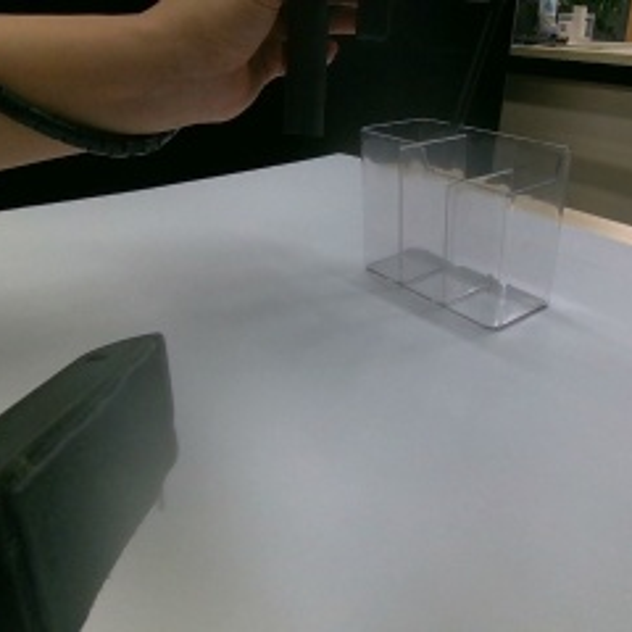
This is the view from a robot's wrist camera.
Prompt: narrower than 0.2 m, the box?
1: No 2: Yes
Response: 2: Yes

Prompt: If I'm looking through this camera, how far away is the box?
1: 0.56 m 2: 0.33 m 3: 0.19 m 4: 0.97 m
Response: 2: 0.33 m

